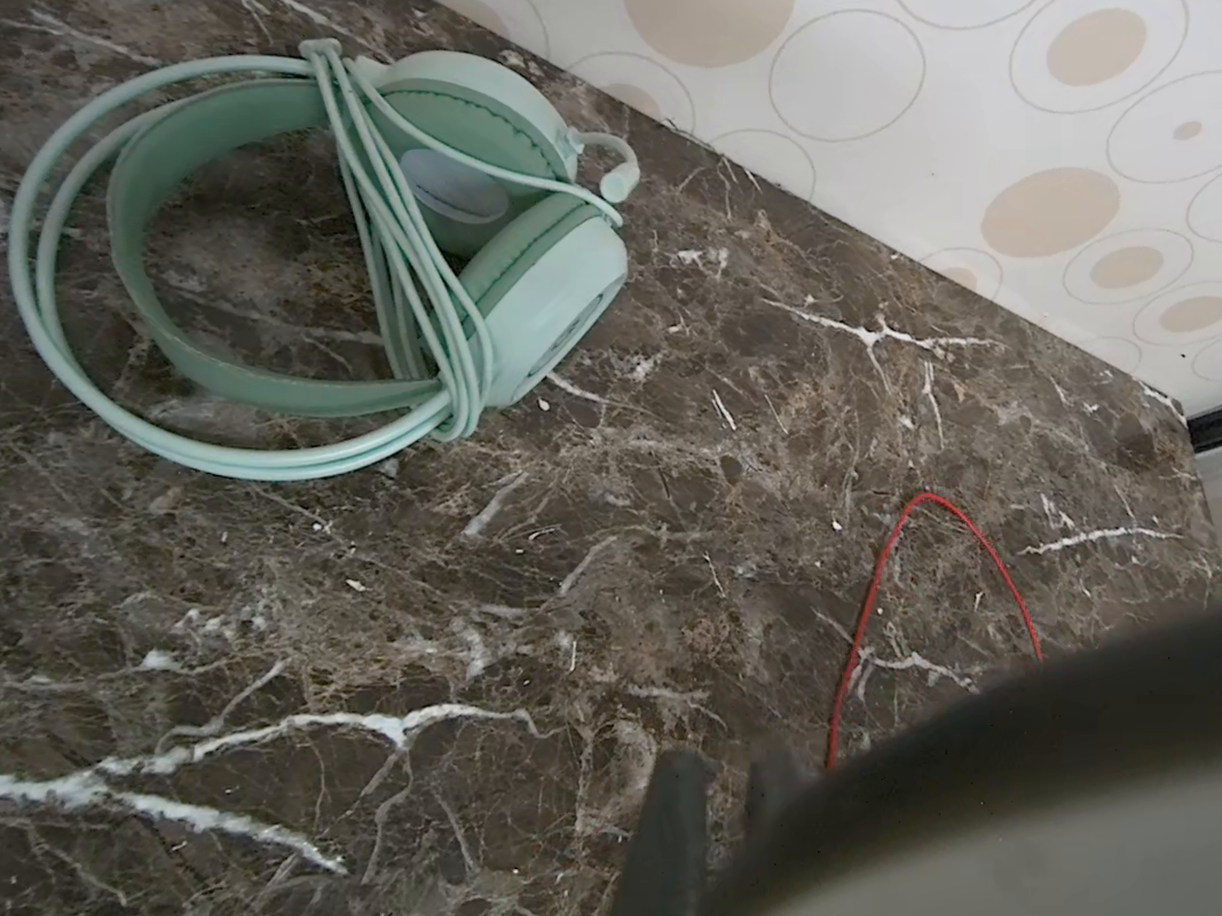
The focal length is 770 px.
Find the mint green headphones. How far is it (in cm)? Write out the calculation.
Pixel: (452, 143)
Edges: (297, 59), (365, 464)
Size in the image = sqrt((365 - 297)^2 + (464 - 59)^2) = 411 px
True size: about 17.2 cm
Depth = focal length * true size / size in the image = 770 * 17.2 / 411 = 32.2 cm
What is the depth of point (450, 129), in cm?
32.7
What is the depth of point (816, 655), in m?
0.451
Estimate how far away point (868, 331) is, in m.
0.589
